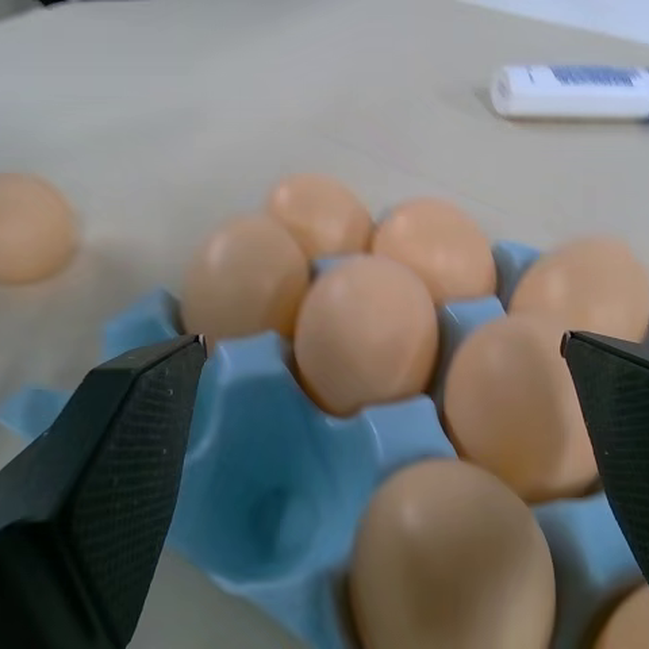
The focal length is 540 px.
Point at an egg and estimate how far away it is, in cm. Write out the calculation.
Position in the image: (452, 564)
Edge pixels: (353, 554), (549, 554)
Apparent span = 549 - 353 = 196 px
Actual span ≈ 3.9 cm
Distance = focal length · actual span / apparent span = 540 · 3.9 / 196 = 10.7 cm
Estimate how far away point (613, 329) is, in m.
0.164
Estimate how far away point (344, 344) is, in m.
0.147
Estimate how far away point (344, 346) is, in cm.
14.7
